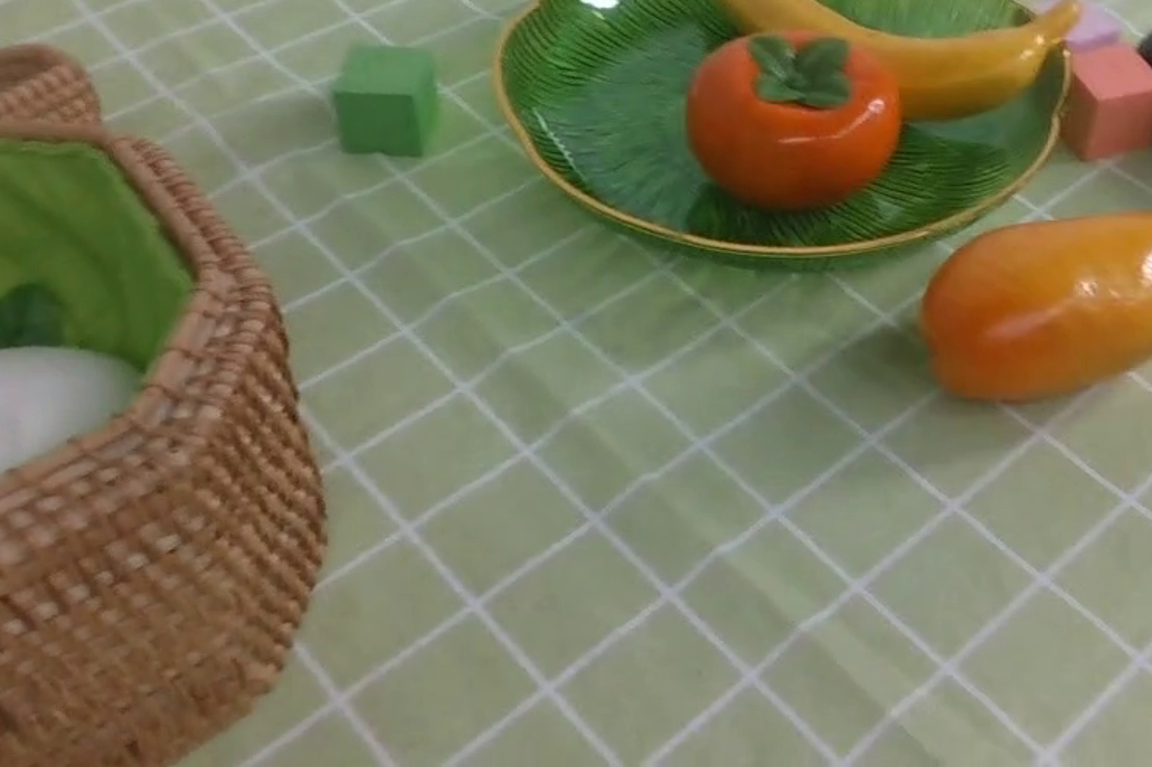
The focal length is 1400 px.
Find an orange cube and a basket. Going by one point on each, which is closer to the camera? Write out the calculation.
Orange cube: pixel (1112, 109), depth ≈ 57.5 cm
Basket: pixel (48, 629), depth ≈ 33.1 cm
Comparison: 33.1 < 57.5
Closer to the camera: basket
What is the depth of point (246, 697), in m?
0.398
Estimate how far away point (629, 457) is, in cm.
47.0
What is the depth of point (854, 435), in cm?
47.9
